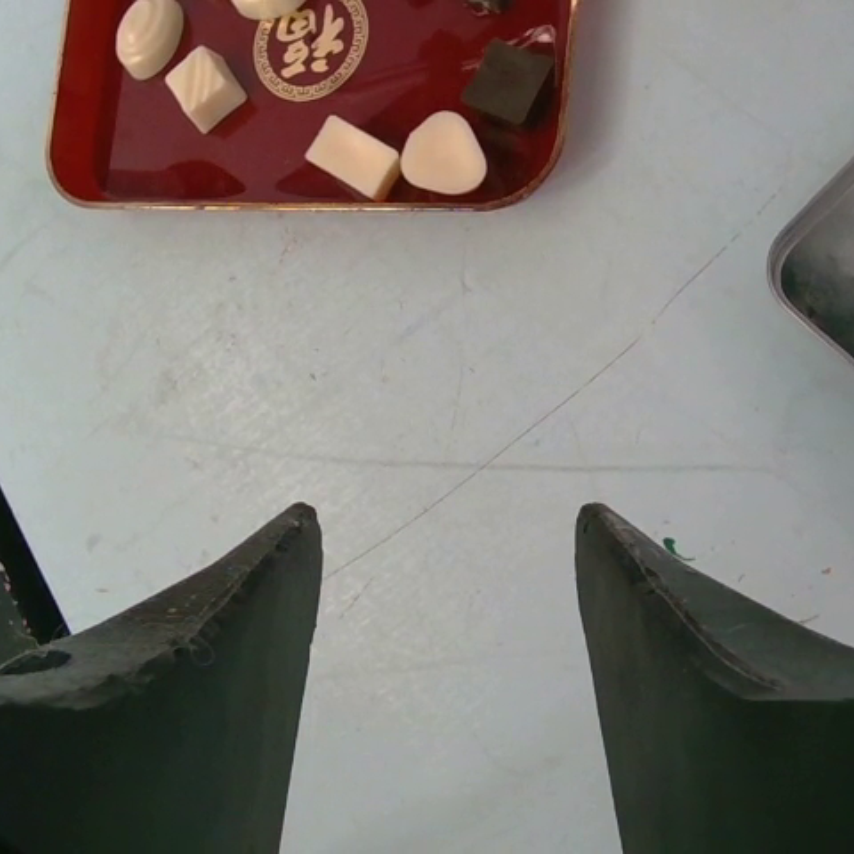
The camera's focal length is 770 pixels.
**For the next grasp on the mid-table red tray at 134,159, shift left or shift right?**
Left.

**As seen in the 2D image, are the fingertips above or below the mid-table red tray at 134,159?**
Below.

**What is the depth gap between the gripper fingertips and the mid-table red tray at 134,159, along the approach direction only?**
About 24.7 centimeters.

